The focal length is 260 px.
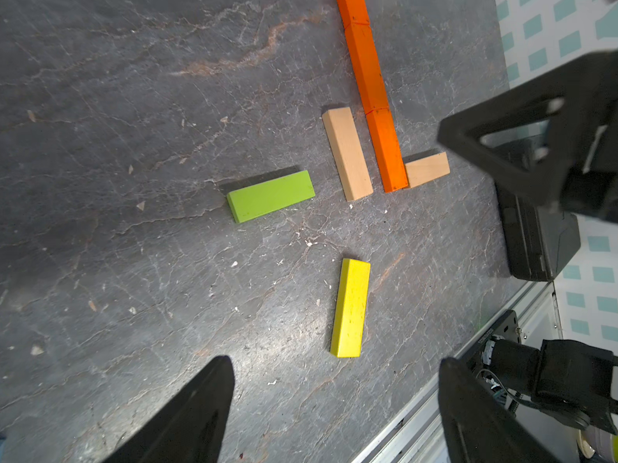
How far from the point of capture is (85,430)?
17.7 cm

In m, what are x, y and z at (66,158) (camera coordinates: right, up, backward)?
(-0.150, 0.043, -0.177)

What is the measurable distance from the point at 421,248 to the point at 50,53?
369 mm

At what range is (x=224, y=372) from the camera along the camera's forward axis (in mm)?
99

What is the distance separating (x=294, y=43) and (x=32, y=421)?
1.061ft

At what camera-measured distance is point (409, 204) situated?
326mm

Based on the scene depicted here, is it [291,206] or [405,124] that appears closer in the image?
[291,206]

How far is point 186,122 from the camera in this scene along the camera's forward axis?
209 mm

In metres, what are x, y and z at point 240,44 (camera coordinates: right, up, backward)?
(-0.059, 0.154, -0.231)

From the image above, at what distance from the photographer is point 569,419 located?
0.947 ft

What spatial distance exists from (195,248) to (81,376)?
0.312 ft

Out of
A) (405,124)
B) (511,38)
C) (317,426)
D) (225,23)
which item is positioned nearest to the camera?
(225,23)

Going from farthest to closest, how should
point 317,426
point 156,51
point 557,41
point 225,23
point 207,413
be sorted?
point 557,41, point 317,426, point 225,23, point 156,51, point 207,413

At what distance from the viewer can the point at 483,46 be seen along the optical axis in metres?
0.445

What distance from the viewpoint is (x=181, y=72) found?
0.685 feet

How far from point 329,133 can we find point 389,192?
97 millimetres

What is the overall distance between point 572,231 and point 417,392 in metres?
0.438

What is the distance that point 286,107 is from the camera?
0.250 meters

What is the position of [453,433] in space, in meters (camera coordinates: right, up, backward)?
(0.046, -0.060, -0.080)

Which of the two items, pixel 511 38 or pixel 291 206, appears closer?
pixel 291 206

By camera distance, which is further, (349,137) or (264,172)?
(349,137)

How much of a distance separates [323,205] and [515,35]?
602 millimetres

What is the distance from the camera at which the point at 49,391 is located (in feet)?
0.560
